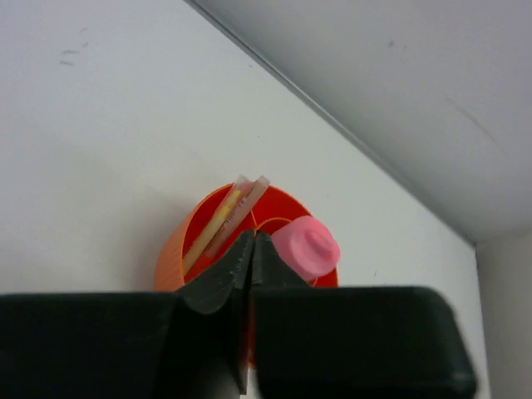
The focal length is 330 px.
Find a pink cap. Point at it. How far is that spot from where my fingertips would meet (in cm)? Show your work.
Where the fingertips would meet: at (254, 240), depth ≈ 14.9 cm
Pink cap: at (303, 243), depth ≈ 21.4 cm
Forward = object depth - fingertip depth = 21.4 - 14.9 = 6.5 cm
Right of the fingertips ≈ 2.9 cm
Down from the fingertips ≈ 1.0 cm
Distance = √(forward² + right² + down²) = √(6.5² + 2.9² + 1.0²) = 7.2 cm
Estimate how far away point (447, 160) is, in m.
0.617
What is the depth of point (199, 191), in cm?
36.6
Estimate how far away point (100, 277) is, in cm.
27.5
